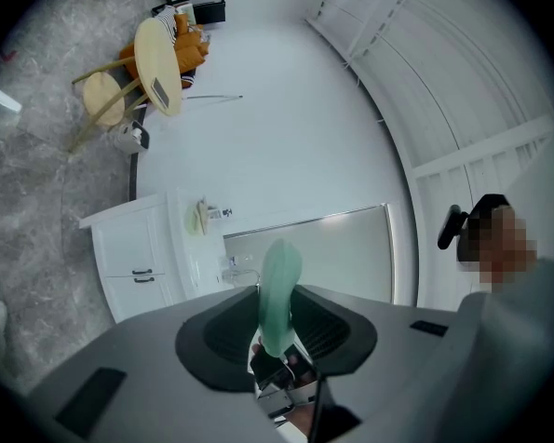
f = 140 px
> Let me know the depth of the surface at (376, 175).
Roughly 47.0 inches
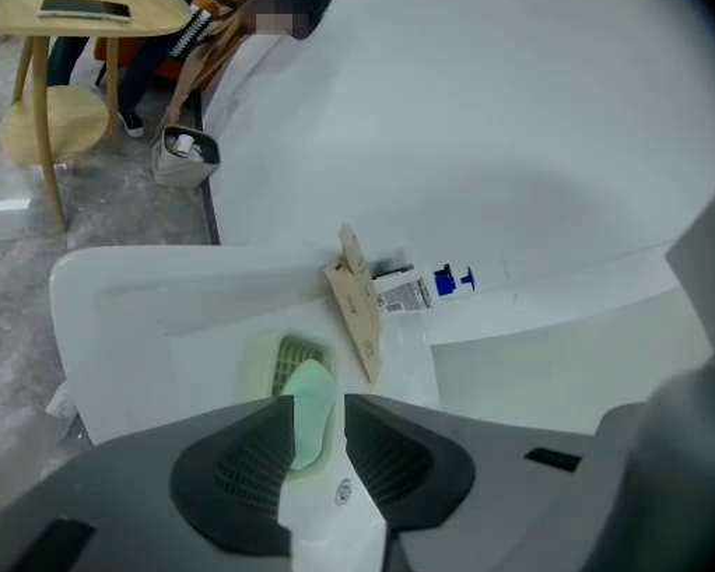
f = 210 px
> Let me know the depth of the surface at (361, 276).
Roughly 10.4 inches
